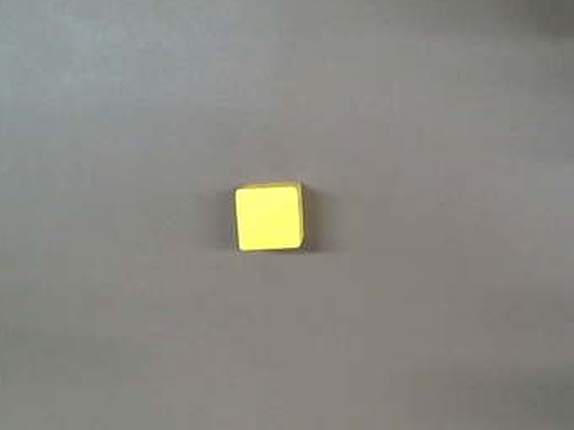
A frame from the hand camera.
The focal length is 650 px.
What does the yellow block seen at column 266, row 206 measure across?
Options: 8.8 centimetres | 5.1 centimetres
5.1 centimetres
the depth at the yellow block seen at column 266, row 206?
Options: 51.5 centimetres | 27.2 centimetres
51.5 centimetres
